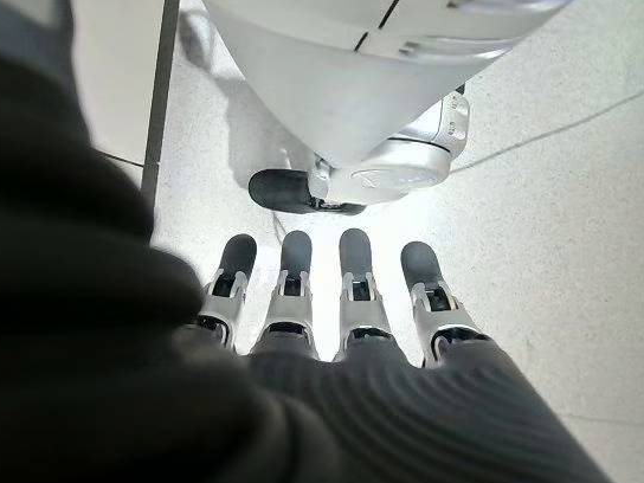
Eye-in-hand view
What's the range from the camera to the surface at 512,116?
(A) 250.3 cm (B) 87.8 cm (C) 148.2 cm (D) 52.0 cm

(D) 52.0 cm

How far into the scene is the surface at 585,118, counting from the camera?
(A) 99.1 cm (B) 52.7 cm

(B) 52.7 cm

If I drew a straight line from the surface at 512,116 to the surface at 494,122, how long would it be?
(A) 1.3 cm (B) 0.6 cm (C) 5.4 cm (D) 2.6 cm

(D) 2.6 cm

